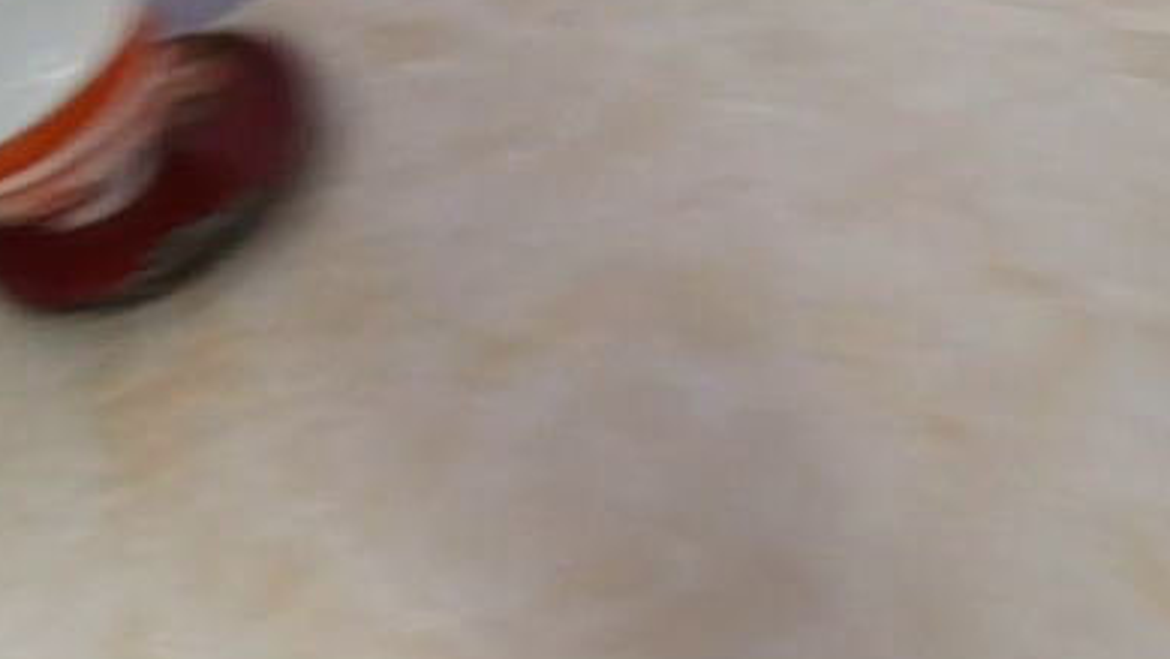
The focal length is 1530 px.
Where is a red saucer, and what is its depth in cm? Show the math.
Position in the image: (236, 127)
Opposite edges: (35, 307), (288, 58)
Apparent size = √((288 − 35)² + (307 − 58)²) = 355 px
Actual size ≈ 14.7 cm
Depth = focal length × actual size ÷ apparent size = 1530 × 14.7 ÷ 355 = 63.4 cm
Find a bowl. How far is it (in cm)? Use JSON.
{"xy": [40, 52], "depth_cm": 62.4}
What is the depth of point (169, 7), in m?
0.751
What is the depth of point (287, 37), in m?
0.684
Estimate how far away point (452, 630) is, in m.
0.443
